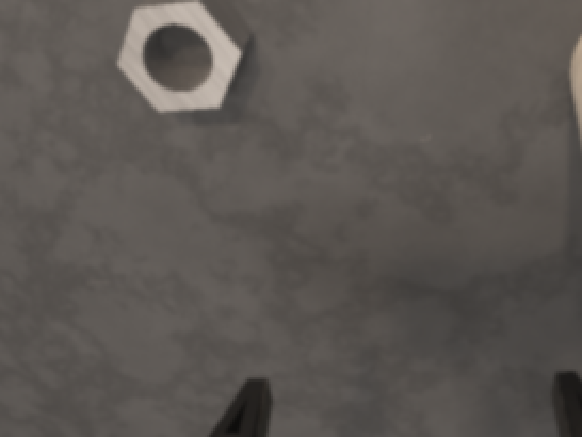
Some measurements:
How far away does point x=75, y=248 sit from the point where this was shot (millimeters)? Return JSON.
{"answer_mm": 315}
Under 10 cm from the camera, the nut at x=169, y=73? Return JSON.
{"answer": false}
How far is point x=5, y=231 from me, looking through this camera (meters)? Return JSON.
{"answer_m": 0.316}
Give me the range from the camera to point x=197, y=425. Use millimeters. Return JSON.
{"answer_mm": 384}
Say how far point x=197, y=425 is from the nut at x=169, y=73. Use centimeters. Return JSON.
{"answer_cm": 21.7}
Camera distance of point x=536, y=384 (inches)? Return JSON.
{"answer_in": 13.1}
